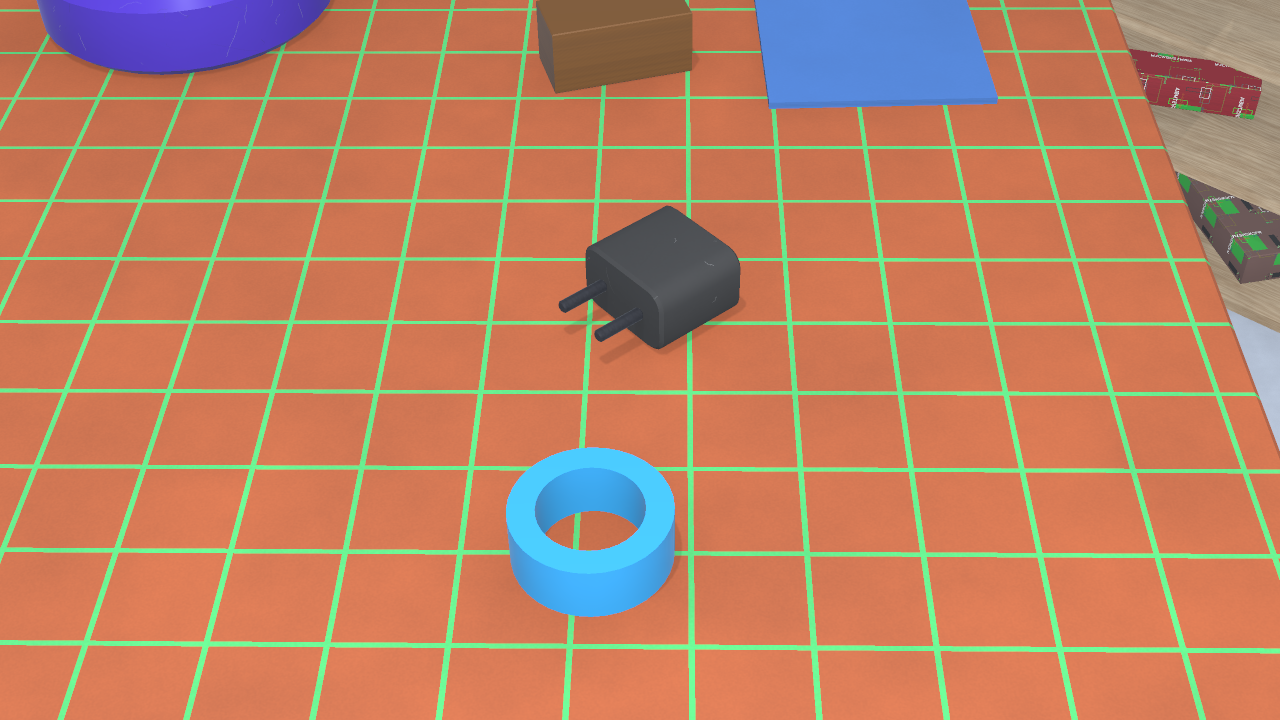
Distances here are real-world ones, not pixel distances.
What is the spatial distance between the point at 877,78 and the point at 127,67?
306 mm

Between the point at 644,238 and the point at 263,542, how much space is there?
0.161 m

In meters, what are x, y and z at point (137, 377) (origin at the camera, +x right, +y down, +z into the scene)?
(-0.166, 0.006, 0.538)

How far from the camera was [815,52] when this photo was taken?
2.204 feet

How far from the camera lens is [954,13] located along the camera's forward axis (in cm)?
69.3

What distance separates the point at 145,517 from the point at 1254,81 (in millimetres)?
1457

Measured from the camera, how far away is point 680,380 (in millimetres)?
533

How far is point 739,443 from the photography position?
0.512 m

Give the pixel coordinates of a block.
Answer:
[612, 40]

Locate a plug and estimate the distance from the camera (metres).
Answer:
(659, 278), 0.532 metres

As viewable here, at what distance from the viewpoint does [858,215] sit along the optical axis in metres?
0.597

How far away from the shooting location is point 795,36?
2.235ft

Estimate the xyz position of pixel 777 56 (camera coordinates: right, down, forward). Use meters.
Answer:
(0.057, -0.125, 0.670)

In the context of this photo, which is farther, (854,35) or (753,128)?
(854,35)

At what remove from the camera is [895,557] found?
477 millimetres

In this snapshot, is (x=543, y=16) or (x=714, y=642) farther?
(x=543, y=16)

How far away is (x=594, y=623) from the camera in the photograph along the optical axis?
461mm

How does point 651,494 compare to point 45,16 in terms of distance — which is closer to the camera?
point 651,494

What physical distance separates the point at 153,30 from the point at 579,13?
17.1 centimetres
